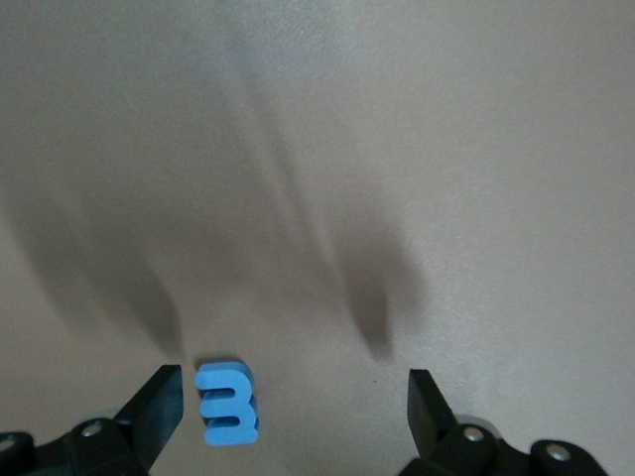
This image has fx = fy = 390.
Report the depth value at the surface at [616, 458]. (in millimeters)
180 mm or so.
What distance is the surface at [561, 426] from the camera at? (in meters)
Somewhere near 0.177 m.
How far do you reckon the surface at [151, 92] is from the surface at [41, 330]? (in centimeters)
11.3 cm
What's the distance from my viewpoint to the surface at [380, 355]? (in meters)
About 0.170 m from the camera.
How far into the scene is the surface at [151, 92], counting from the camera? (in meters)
The depth is 0.149 m.
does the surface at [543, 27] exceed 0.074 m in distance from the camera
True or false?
true
